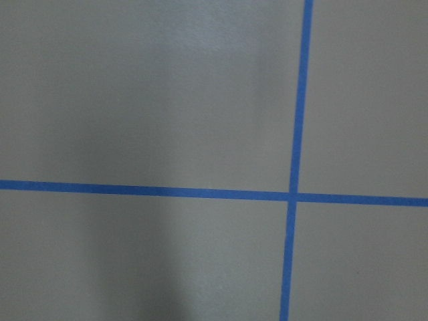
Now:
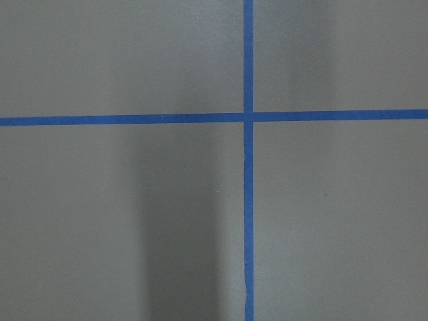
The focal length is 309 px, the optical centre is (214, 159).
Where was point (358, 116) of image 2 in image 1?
[391, 202]
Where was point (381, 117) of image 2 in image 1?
[410, 204]
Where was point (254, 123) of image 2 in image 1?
[297, 203]
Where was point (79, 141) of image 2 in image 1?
[113, 211]
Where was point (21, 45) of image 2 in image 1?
[49, 101]
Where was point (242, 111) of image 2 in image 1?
[287, 190]
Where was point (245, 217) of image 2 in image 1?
[284, 294]
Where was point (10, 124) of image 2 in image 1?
[31, 188]
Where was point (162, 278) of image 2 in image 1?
out of view
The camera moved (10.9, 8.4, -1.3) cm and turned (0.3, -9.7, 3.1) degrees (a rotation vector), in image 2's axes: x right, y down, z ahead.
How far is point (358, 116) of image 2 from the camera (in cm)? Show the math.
Match in image 1: (391, 202)
Lens distortion: small
Without the rotation = (391, 202) rotated by (-0.3, 9.7, -3.1) degrees = (471, 197)
Shift in x = 471 − 358 = 113 px
Pixels from centre = 471 − 214 = 257 px
Depth = (focal length × move right − pixels from centre × move ahead) / shift = (309 × 10.9 − 257 × (-1.3)) / 113 = (3368.1 − (-334.1)) / 113 = 3702.2 / 113 = 32.8 cm
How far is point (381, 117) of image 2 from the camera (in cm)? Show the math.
Match in image 1: (410, 204)
Lens distortion: small
Without the rotation = (410, 204) rotated by (-0.3, 9.7, -3.1) degrees = (496, 198)
Shift in x = 496 − 381 = 115 px
Pixels from centre = 496 − 214 = 282 px
Depth = (focal length × move right − pixels from centre × move ahead) / shift = (309 × 10.9 − 282 × (-1.3)) / 115 = (3368.1 − (-366.6)) / 115 = 3734.7 / 115 = 32.5 cm
